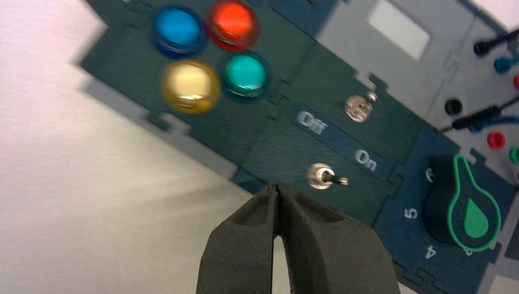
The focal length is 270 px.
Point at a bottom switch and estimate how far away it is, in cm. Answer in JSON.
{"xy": [319, 176], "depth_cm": 17.4}
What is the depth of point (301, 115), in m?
0.175
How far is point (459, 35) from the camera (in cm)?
20.6
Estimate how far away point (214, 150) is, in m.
0.163
